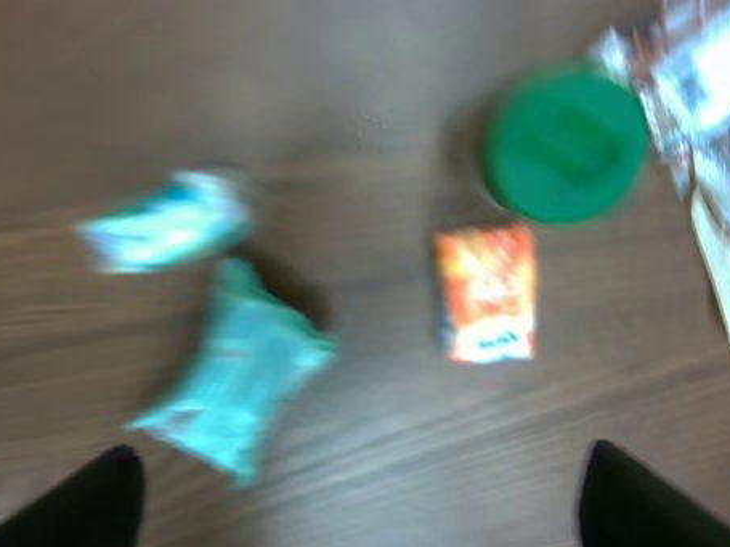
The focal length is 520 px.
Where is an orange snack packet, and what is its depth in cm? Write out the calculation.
Pixel: (486, 255)
Endpoints: (483, 228), (496, 359)
Size in the image = sqrt((496 - 483)^2 + (359 - 228)^2) = 132 px
Physical size ≈ 7.7 cm
Depth = focal length * physical size / size in the image = 520 * 7.7 / 132 = 30.3 cm
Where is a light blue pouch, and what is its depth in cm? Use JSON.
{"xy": [265, 352], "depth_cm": 29.2}
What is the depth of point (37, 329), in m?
0.320
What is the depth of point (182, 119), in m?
0.289
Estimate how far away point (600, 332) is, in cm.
32.5
